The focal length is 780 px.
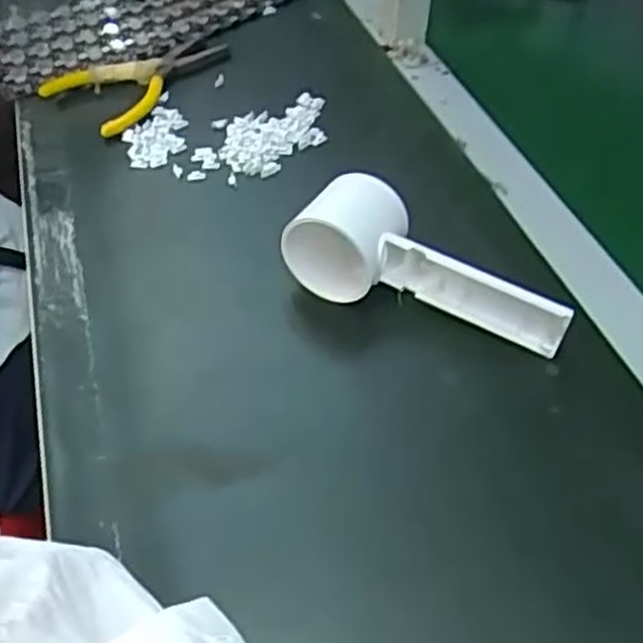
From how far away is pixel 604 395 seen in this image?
0.41m

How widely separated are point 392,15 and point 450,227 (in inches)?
9.18

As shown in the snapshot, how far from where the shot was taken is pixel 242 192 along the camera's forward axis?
53.2 cm

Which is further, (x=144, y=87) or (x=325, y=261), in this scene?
(x=144, y=87)

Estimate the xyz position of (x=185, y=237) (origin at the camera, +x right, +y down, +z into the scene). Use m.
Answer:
(-0.087, -0.054, 0.494)

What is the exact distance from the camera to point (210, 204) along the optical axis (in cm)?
51.9

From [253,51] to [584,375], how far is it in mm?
404

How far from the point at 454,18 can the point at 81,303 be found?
469 mm

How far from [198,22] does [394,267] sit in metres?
0.34

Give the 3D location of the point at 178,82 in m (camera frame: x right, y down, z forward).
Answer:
(-0.113, -0.190, 0.612)

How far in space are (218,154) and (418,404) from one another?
0.778 ft

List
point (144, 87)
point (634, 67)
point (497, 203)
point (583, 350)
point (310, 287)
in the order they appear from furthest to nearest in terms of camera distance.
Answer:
point (634, 67)
point (144, 87)
point (497, 203)
point (310, 287)
point (583, 350)

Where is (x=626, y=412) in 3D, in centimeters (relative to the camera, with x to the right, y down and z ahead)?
(15.3, 4.6, 40.0)

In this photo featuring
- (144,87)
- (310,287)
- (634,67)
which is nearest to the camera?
(310,287)

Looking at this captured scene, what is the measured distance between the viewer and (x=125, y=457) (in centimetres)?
37.8

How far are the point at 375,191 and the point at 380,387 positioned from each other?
4.83 inches

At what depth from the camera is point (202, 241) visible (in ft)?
1.61

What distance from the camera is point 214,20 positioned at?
2.152ft

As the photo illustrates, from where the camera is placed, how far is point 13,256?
0.79m

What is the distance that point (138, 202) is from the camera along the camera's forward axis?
20.58 inches

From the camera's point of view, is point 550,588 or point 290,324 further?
point 290,324

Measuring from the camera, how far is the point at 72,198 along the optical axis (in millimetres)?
522

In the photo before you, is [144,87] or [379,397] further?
[144,87]
